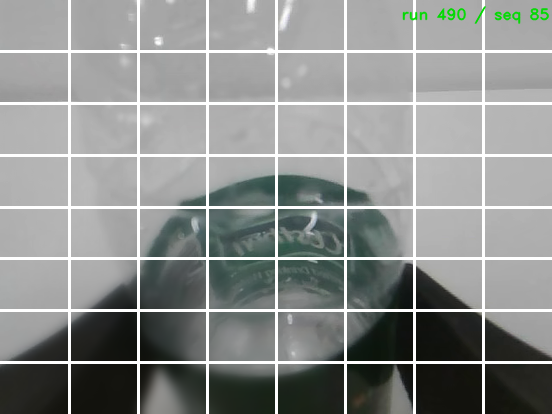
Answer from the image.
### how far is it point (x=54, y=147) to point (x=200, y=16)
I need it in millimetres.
~154 millimeters.

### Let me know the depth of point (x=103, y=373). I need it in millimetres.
~82 millimeters.

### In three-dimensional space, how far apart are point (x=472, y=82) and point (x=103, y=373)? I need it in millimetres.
~356 millimeters.

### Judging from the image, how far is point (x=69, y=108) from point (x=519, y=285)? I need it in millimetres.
~365 millimeters.

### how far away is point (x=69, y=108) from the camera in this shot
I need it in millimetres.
~376 millimeters.

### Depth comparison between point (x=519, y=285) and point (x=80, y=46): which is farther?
Point (x=80, y=46).

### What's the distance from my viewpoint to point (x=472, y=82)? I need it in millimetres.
~353 millimeters.

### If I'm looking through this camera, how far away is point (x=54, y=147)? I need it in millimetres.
~318 millimeters.

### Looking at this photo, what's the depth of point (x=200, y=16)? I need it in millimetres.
~350 millimeters.

